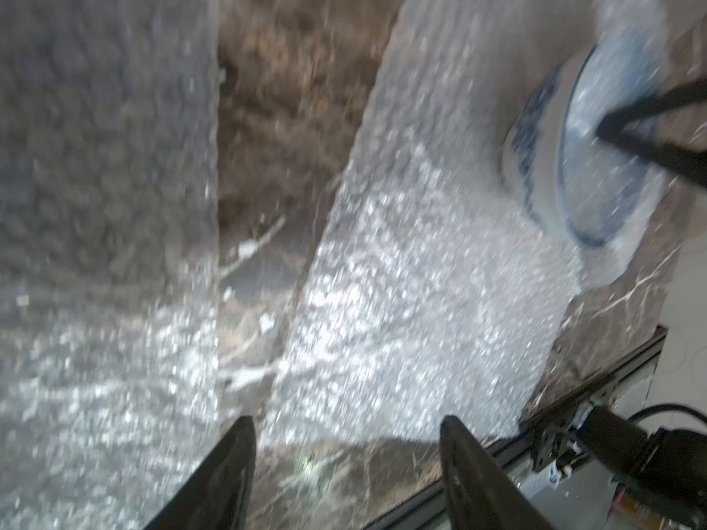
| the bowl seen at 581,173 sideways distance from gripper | Right by 16.8 centimeters |
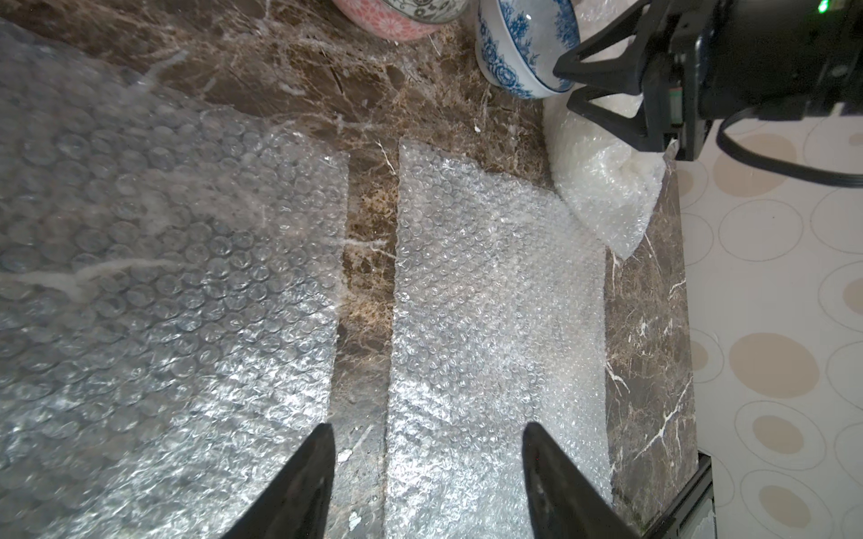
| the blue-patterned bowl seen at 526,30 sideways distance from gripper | Right by 9.6 centimeters |
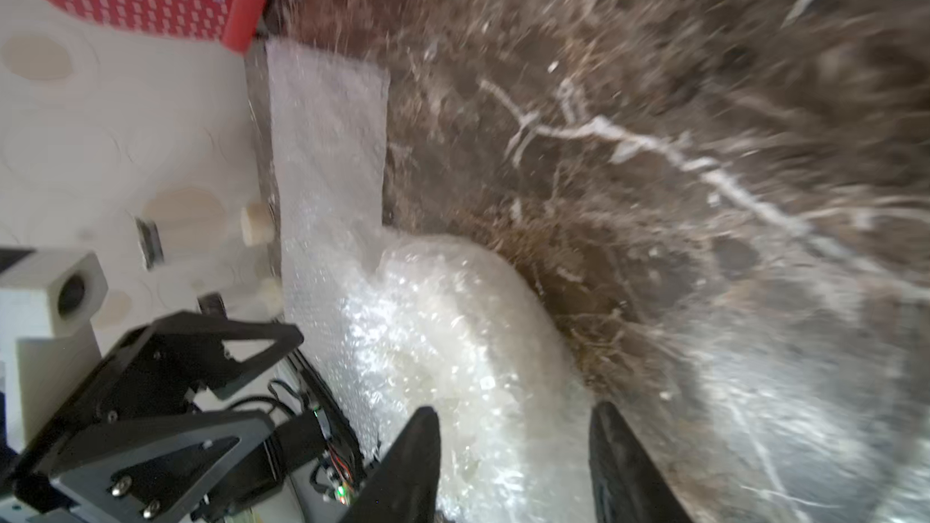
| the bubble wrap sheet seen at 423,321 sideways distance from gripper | Left by 3.9 centimeters |
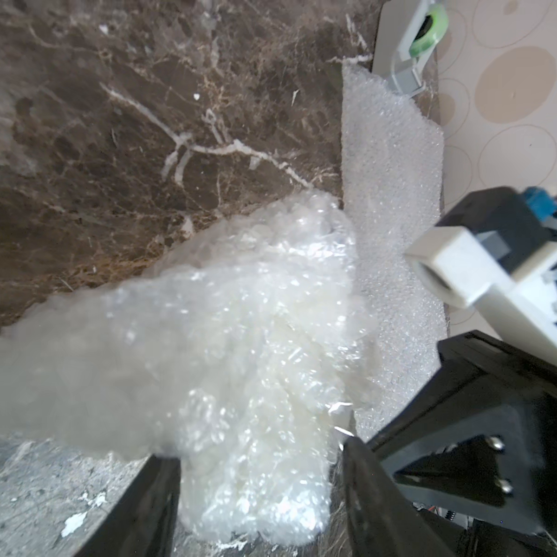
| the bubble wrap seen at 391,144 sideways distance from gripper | Right by 16.2 centimeters |
